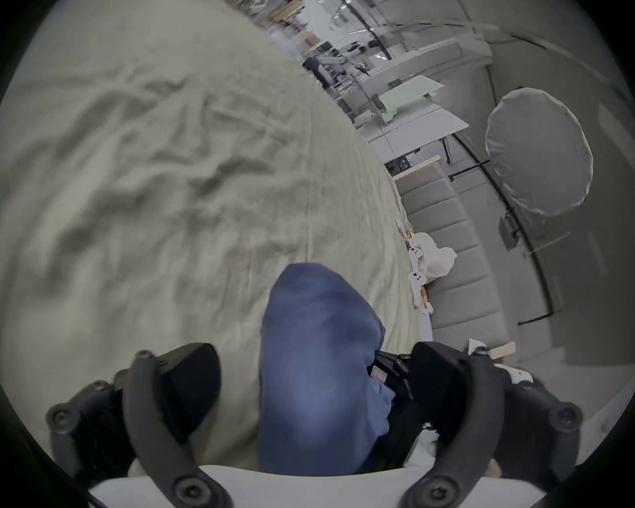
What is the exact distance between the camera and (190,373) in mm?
63

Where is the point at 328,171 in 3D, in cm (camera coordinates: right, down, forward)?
(2.0, -15.0, 34.4)

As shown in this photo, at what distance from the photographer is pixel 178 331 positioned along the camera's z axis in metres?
0.087

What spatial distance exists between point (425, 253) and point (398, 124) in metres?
3.260

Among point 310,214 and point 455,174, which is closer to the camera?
point 310,214

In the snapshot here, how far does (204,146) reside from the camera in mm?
136

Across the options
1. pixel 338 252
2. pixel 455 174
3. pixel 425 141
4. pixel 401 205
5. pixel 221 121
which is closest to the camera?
pixel 221 121

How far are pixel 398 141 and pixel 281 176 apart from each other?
3.227 m

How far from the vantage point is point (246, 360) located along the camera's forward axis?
0.114 meters

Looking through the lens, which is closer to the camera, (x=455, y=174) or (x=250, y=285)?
(x=250, y=285)

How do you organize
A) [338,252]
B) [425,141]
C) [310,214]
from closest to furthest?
1. [310,214]
2. [338,252]
3. [425,141]

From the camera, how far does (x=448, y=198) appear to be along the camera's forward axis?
37.10 inches

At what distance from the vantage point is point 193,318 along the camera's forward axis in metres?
0.097

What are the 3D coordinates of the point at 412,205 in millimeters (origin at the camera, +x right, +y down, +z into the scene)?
(556, -285, 1083)

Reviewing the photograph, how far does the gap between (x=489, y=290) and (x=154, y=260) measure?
1044 millimetres

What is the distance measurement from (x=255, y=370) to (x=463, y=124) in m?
3.287

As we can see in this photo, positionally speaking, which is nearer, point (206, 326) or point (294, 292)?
point (206, 326)

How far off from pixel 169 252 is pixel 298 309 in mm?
103

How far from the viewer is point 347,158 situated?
0.504m

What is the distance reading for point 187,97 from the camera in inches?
5.03

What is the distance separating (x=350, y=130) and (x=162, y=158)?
2.725 ft

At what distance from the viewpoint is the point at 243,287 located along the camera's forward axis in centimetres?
13.3

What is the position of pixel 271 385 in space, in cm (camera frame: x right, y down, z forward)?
(-3.2, 9.1, 11.8)
